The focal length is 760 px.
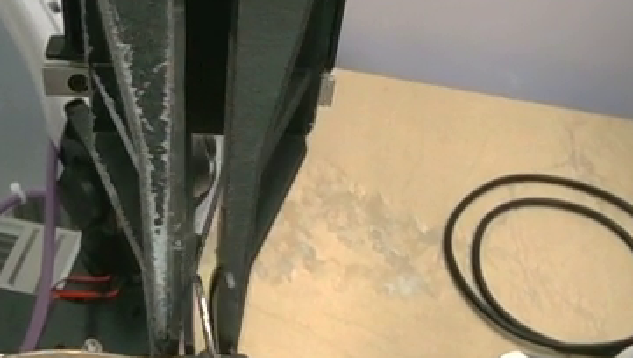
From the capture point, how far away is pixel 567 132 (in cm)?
69.9

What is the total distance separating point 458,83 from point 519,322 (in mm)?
271

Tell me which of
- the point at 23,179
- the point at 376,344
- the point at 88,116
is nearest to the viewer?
the point at 88,116

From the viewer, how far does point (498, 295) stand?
567 millimetres

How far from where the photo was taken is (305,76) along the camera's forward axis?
19.0cm

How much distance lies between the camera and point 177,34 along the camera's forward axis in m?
0.154

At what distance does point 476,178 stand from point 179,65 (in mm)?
517

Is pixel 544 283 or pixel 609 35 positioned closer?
pixel 544 283

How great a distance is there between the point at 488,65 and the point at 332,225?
0.239 m

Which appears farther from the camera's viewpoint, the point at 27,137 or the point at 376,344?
the point at 27,137

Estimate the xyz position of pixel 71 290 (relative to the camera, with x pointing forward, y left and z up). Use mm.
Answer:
(507, 170, -77)

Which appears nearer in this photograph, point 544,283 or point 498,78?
point 544,283

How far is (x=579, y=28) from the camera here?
2.259 feet

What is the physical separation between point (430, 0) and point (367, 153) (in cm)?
14.9

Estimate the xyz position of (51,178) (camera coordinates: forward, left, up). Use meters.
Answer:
(0.459, 0.165, 0.001)

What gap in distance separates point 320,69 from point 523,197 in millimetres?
472

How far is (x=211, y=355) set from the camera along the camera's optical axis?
14.0 cm

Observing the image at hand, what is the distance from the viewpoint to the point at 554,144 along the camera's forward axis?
2.254 ft

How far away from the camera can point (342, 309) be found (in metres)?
0.542

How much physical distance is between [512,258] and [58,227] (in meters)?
0.340

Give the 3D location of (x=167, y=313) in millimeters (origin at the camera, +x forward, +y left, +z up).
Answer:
(147, 30, -26)

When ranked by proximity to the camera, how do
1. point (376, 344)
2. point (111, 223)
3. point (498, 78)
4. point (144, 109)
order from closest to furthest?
1. point (144, 109)
2. point (111, 223)
3. point (376, 344)
4. point (498, 78)

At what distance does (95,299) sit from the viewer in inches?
19.92
